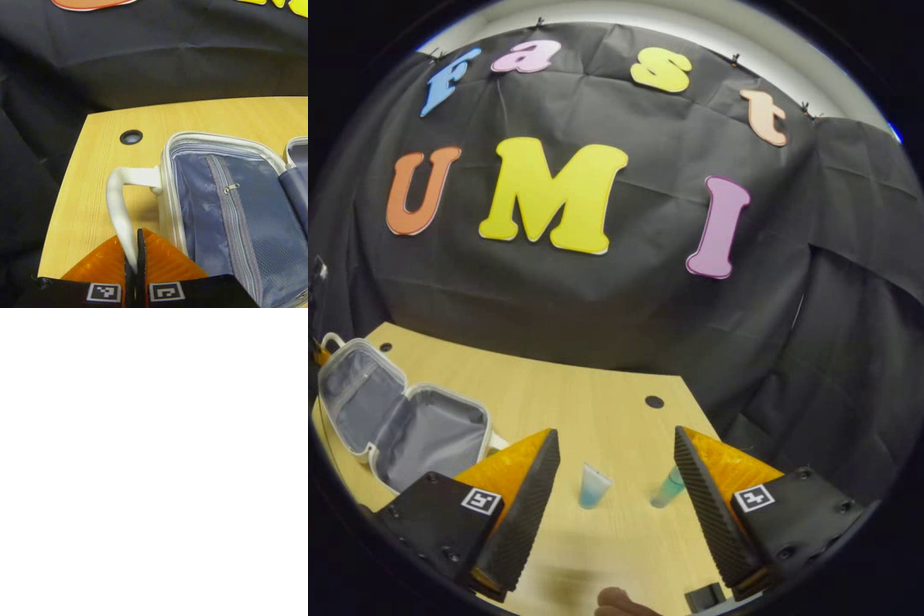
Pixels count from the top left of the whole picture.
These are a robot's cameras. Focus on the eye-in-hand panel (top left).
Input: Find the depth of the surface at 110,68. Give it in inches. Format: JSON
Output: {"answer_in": 15.6}
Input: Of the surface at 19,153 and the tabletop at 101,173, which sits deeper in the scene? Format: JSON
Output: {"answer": "surface at 19,153"}
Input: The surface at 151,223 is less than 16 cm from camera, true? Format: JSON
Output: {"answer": false}
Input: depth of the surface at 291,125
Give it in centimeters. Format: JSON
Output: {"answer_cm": 39.3}
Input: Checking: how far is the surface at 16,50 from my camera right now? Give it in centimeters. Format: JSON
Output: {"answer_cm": 29.4}
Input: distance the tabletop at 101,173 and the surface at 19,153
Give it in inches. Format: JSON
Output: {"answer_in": 10.7}
